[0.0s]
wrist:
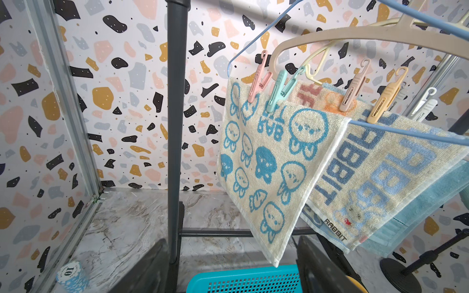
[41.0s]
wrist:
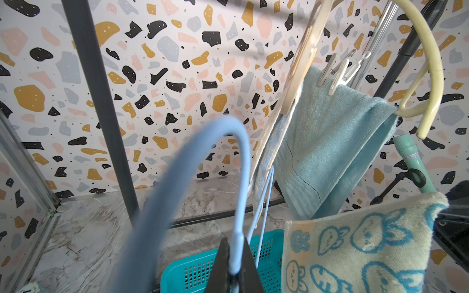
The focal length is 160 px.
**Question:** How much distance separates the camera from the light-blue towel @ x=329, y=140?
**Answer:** The light-blue towel @ x=329, y=140 lies at roughly 314 mm from the camera.

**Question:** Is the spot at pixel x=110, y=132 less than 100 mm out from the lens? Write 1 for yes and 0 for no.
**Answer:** 0

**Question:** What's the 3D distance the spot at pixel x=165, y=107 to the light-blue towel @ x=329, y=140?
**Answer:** The light-blue towel @ x=329, y=140 lies at a distance from the spot at pixel x=165, y=107 of about 459 mm.

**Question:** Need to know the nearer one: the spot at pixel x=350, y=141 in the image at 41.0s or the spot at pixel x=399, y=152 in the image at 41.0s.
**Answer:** Between the spot at pixel x=350, y=141 in the image at 41.0s and the spot at pixel x=399, y=152 in the image at 41.0s, the one more in the foreground is the spot at pixel x=350, y=141 in the image at 41.0s.

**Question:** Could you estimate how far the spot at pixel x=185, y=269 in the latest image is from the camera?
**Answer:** The image puts the spot at pixel x=185, y=269 in the latest image at a depth of 392 mm.

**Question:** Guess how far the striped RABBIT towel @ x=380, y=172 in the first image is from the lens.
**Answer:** From the lens, the striped RABBIT towel @ x=380, y=172 in the first image is about 263 mm away.

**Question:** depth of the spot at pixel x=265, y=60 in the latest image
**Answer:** The spot at pixel x=265, y=60 in the latest image appears at a camera distance of 571 mm.

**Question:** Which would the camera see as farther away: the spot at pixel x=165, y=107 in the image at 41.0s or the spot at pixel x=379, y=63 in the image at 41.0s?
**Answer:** For the spot at pixel x=165, y=107 in the image at 41.0s versus the spot at pixel x=379, y=63 in the image at 41.0s, the deeper object is the spot at pixel x=379, y=63 in the image at 41.0s.

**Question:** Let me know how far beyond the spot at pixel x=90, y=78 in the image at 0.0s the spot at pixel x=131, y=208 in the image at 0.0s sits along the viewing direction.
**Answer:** The spot at pixel x=131, y=208 in the image at 0.0s is more remote from the camera than the spot at pixel x=90, y=78 in the image at 0.0s by 139 mm.

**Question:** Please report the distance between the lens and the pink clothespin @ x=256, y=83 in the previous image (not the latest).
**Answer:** The z-distance from the camera to the pink clothespin @ x=256, y=83 in the previous image (not the latest) is 289 mm.

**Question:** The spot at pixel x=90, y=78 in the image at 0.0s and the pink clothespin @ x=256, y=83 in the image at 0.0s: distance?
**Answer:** distance from the spot at pixel x=90, y=78 in the image at 0.0s to the pink clothespin @ x=256, y=83 in the image at 0.0s is roughly 468 mm

